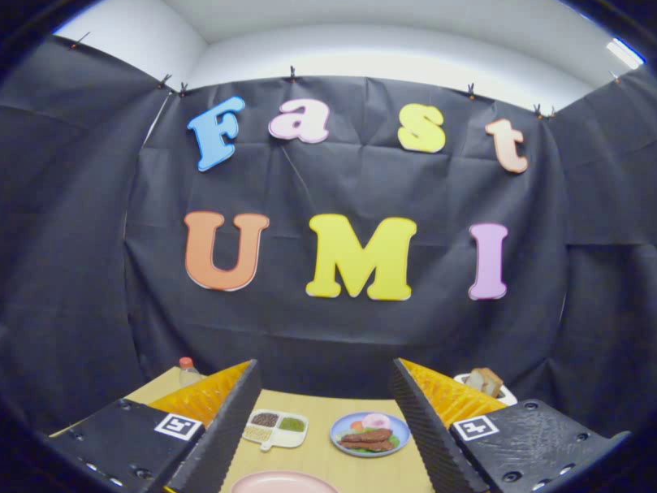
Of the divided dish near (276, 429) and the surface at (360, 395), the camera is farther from the surface at (360, 395).
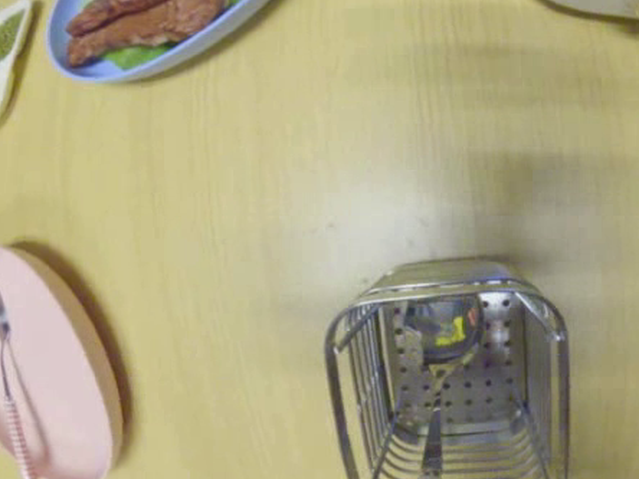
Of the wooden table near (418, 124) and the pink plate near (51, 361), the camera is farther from the pink plate.
